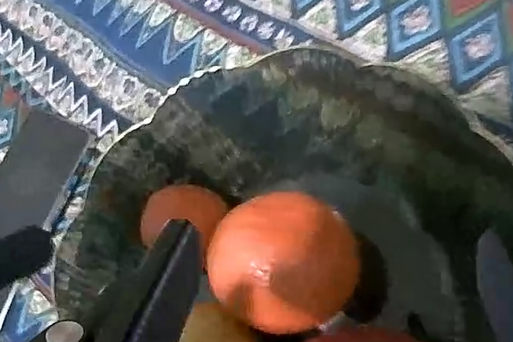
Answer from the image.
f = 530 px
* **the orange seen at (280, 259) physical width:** 63 mm
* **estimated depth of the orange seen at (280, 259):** 208 mm
